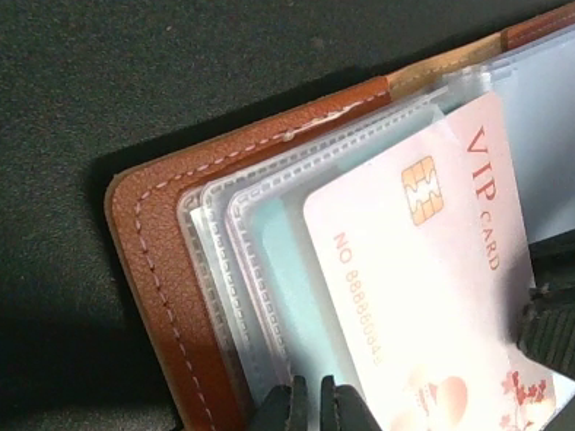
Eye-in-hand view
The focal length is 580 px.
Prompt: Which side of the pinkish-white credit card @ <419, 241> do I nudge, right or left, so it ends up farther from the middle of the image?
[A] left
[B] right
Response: A

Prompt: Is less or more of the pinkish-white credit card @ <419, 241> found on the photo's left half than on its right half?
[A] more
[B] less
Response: B

